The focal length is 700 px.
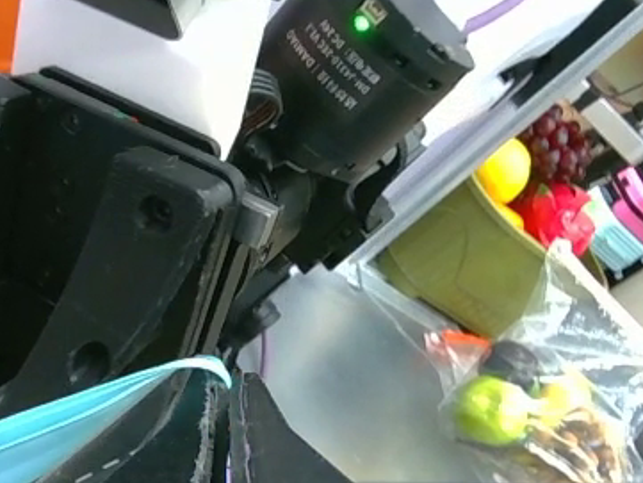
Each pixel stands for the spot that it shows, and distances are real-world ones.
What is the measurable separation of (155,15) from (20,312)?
8.1cm

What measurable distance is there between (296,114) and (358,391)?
52.7 centimetres

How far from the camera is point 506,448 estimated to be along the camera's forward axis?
2.360 feet

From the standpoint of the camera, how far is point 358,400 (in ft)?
2.274

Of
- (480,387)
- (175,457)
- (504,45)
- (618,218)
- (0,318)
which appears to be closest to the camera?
(175,457)

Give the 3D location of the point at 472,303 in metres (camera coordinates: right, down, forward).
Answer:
(0.186, 0.079, 0.892)

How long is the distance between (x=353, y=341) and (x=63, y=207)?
617mm

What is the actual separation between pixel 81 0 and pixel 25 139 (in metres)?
0.033

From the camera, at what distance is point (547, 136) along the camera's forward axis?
0.859 metres

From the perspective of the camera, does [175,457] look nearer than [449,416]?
Yes

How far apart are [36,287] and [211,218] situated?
0.058 meters

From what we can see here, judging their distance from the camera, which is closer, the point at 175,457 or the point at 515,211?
the point at 175,457

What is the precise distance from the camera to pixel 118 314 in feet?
0.451

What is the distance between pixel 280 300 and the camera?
70.8cm

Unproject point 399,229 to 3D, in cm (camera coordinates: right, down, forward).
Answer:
(8.8, -1.3, 82.4)

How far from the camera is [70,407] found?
0.409 feet

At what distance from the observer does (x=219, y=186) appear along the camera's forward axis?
0.464 ft

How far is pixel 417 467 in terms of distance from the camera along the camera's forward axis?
0.689m

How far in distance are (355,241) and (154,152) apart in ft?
0.516

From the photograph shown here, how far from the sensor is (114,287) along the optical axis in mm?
138

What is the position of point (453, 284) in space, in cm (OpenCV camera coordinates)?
(15.9, 5.4, 87.5)

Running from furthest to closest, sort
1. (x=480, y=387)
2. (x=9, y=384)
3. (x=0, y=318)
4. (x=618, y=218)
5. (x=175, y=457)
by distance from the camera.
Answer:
(x=618, y=218)
(x=480, y=387)
(x=0, y=318)
(x=9, y=384)
(x=175, y=457)

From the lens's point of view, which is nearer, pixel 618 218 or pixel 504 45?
pixel 504 45
